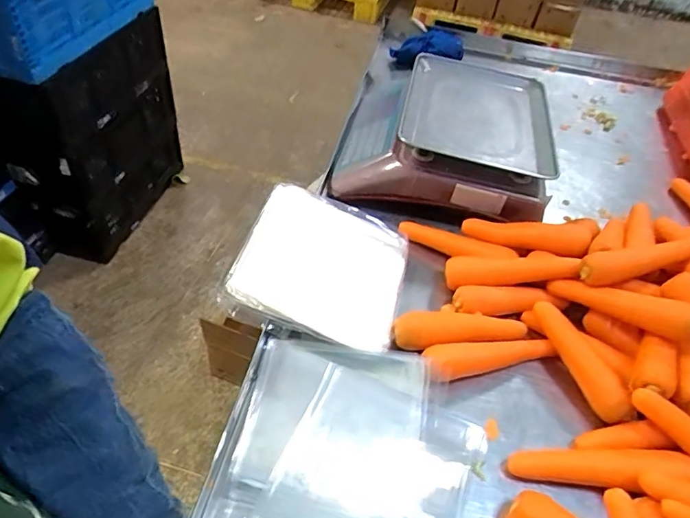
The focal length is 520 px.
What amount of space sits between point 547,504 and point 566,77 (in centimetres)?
113.4

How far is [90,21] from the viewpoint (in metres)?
1.528

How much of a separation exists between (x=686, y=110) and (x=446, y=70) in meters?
0.628

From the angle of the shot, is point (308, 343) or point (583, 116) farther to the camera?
point (583, 116)

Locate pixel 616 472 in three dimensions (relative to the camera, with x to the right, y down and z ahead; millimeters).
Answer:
(281, 221, 534)

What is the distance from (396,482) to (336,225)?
36.0 cm

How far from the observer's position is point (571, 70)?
1.308m

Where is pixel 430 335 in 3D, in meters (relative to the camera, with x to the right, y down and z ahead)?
(0.105, 0.094, 0.633)

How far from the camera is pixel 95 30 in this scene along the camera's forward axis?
1.604 m

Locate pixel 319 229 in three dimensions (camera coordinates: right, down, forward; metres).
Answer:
(-0.037, -0.044, 0.757)

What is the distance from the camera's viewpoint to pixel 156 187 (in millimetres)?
2016

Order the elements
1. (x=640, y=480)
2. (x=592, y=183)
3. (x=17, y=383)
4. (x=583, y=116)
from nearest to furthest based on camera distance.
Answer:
(x=17, y=383)
(x=640, y=480)
(x=592, y=183)
(x=583, y=116)

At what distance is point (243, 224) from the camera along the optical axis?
2.189m

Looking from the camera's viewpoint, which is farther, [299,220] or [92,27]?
[92,27]

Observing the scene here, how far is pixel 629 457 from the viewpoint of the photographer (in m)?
0.544

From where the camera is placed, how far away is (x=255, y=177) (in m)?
2.268

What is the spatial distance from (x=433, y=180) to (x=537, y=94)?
1.095 feet

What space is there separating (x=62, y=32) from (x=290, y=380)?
55.18 inches

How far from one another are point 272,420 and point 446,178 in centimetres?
44.1

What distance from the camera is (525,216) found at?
2.602 ft

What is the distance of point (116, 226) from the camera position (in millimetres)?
1882

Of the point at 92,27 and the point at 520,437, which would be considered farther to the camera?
the point at 92,27

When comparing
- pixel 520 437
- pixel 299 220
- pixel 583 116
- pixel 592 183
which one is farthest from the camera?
pixel 583 116
